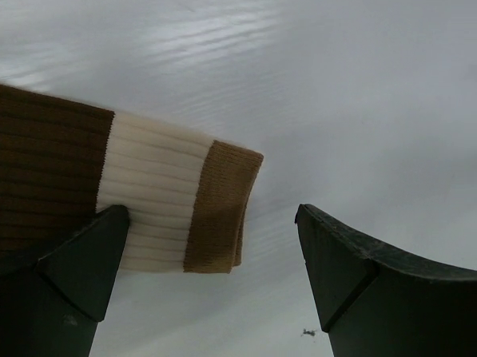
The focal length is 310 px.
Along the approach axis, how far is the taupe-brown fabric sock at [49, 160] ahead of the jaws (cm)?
0.7

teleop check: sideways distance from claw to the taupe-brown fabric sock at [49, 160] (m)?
left: 0.068

